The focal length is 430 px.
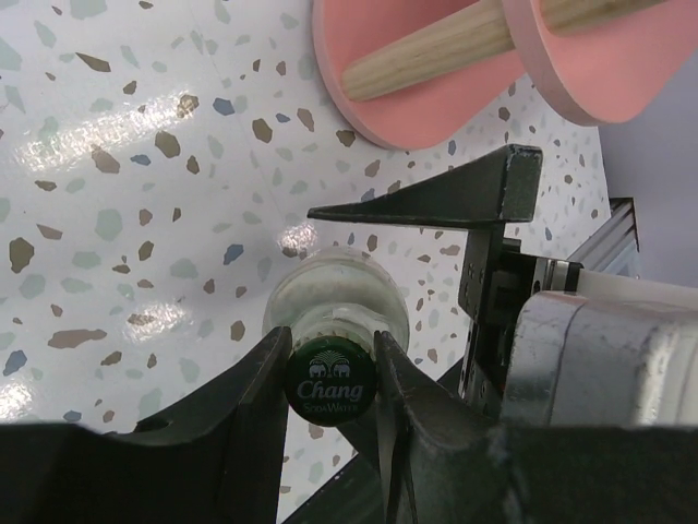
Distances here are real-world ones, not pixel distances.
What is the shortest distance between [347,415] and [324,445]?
296mm

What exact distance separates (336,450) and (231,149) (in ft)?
0.93

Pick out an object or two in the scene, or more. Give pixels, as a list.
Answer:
- clear glass bottle [339, 298]

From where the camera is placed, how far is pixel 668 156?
2.010 ft

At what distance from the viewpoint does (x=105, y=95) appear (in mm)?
265

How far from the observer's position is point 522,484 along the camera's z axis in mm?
31

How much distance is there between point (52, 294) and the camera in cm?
26.0

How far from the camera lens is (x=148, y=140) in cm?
28.2

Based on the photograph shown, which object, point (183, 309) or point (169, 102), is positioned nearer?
point (169, 102)

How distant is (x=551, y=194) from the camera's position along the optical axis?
0.56m

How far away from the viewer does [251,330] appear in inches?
13.31

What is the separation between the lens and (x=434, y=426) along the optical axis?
6.9 cm

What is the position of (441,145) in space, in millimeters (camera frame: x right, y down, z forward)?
(87, -123, 435)

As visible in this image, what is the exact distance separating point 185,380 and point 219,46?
0.24 m

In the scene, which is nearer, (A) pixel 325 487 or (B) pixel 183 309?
(B) pixel 183 309

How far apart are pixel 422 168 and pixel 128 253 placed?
275 mm

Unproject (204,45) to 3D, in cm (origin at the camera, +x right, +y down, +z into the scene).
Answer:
(-10.6, -15.4, 29.5)

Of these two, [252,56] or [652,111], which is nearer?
[252,56]
